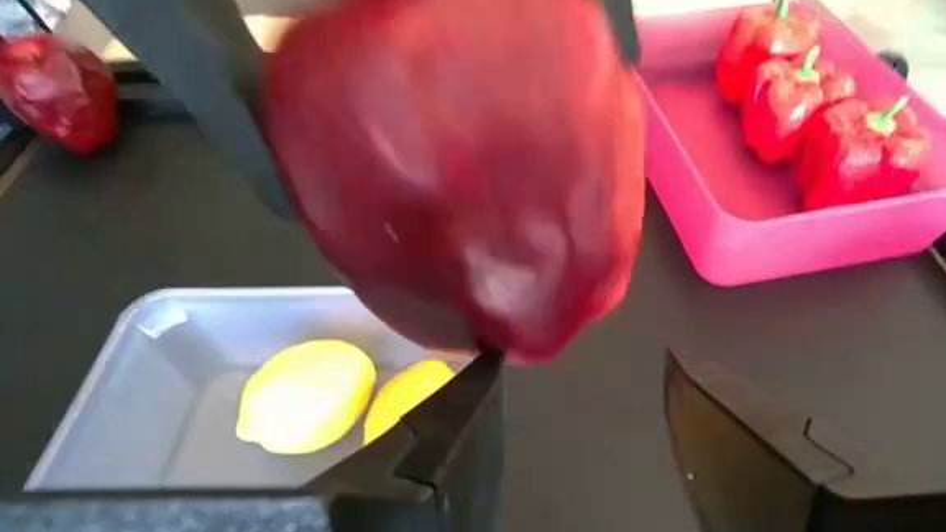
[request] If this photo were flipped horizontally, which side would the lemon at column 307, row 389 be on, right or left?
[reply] right
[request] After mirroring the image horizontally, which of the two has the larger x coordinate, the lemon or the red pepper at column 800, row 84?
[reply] the lemon
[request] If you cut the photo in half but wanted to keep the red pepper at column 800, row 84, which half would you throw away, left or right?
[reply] left
